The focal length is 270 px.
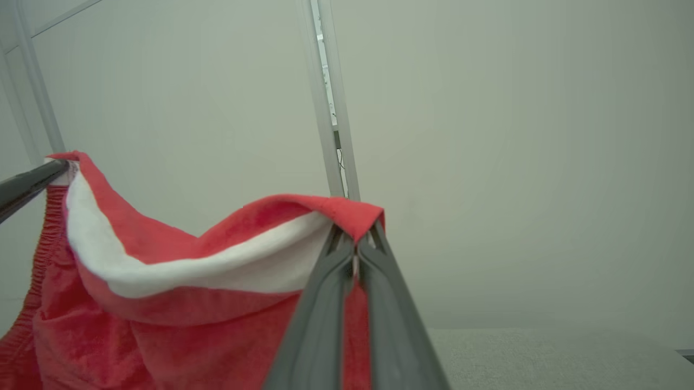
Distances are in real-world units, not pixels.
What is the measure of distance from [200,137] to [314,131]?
356 mm

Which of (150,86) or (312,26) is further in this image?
(150,86)

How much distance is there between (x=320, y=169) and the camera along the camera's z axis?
72.7 centimetres

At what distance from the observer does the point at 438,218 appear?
68.1 centimetres

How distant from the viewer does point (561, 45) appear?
54.5 cm

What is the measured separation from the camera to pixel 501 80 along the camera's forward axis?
586 mm

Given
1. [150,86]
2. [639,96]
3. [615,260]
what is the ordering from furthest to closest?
[150,86], [615,260], [639,96]

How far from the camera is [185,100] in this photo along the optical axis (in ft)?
2.53

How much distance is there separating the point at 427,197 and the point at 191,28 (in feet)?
2.59

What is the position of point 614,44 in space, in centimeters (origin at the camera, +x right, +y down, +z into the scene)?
(55.1, -31.1, 52.2)

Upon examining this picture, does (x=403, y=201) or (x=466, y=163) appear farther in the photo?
(x=403, y=201)

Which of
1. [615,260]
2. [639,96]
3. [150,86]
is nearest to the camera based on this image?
[639,96]

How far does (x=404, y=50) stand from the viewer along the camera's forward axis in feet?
2.03

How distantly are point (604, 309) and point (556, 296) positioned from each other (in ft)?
0.38

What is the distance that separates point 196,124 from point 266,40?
32.0 centimetres

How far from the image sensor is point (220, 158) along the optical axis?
78.7 centimetres

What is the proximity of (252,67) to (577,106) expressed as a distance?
0.78 meters

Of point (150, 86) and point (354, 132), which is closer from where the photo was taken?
point (354, 132)

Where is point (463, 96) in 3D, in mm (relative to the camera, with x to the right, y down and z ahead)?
(268, -224, 610)

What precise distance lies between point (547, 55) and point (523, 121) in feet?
0.47

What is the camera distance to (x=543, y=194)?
0.61 meters

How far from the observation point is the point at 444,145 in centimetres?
64.2

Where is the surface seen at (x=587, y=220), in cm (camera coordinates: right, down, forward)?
(55.6, 6.2, 60.3)
